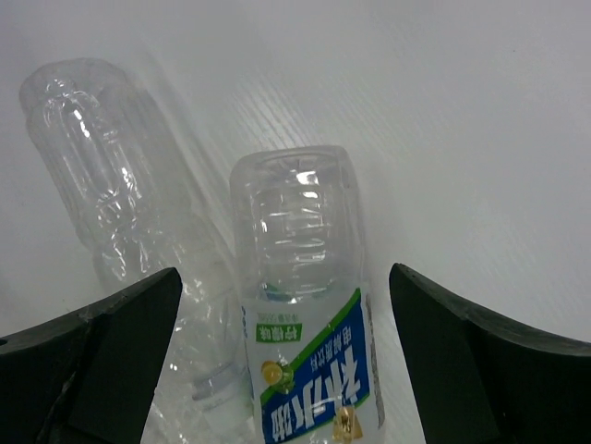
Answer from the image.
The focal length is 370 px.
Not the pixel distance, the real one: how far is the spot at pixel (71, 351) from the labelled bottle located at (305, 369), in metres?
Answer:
0.109 m.
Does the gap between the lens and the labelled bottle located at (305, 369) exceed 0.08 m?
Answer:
Yes.
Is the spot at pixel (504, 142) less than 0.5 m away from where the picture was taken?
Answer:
Yes.
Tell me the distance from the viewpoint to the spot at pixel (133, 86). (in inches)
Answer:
9.3 in.
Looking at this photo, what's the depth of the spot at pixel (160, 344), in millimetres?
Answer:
126 mm.
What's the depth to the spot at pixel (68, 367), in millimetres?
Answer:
77 mm.
